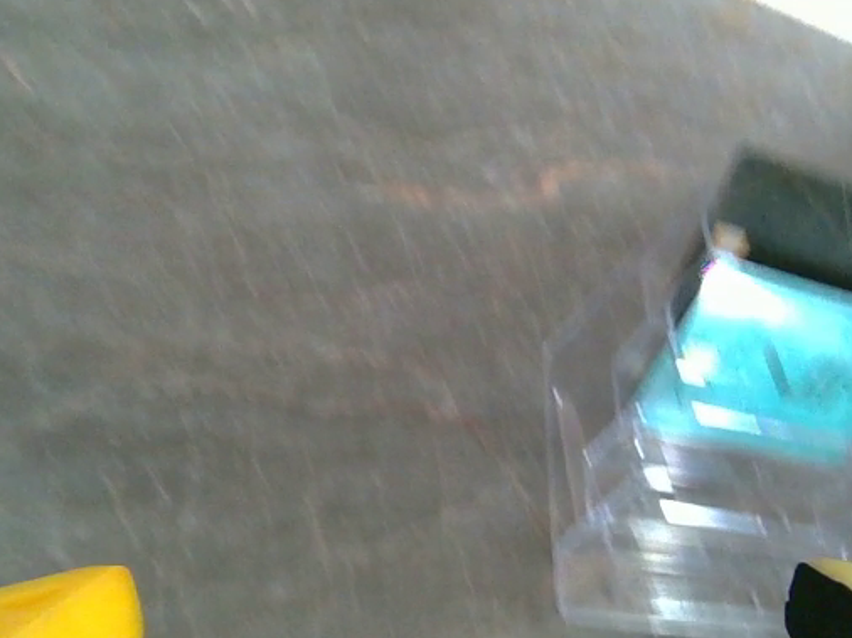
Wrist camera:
The lateral correction needed for the teal credit card at pixel (x=787, y=350) is to the right.
Projected onto the approach axis, the distance from the fingertips to the teal credit card at pixel (x=787, y=350) comes to 4.5 in.
